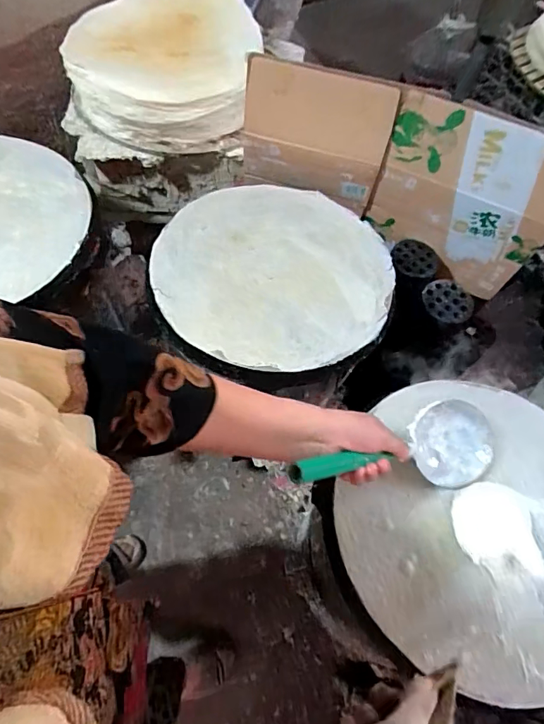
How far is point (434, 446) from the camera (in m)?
0.493
